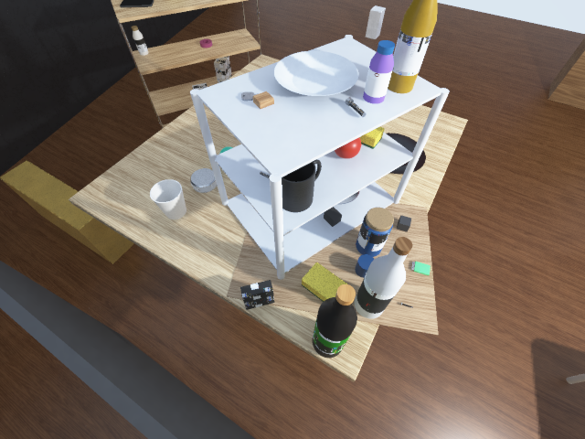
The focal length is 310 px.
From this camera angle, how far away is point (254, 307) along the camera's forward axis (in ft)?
2.576

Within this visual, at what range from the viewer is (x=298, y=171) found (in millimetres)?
724

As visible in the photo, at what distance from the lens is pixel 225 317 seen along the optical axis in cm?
159.7

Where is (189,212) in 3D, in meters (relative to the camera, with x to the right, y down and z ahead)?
(-0.323, -0.022, 0.965)

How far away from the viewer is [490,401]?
1385 millimetres

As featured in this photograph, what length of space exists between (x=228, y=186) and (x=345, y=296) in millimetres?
659

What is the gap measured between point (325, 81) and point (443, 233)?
1.547 metres

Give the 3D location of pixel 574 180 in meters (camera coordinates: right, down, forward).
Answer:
(1.997, -0.275, 2.174)

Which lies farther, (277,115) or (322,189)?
(322,189)

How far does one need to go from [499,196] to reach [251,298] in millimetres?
2053

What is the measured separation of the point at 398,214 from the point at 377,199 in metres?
0.080

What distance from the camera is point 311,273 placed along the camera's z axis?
802mm

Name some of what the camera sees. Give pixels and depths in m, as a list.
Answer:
- bottle (335, 322): 0.552 m
- block (263, 100): 0.627 m
- sponge (322, 282): 0.789 m

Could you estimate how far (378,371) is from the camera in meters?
1.452

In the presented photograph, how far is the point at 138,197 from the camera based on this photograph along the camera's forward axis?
100.1 centimetres

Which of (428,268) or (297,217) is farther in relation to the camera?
(428,268)

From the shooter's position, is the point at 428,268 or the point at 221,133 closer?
the point at 428,268

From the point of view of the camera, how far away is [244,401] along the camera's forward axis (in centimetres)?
138.0
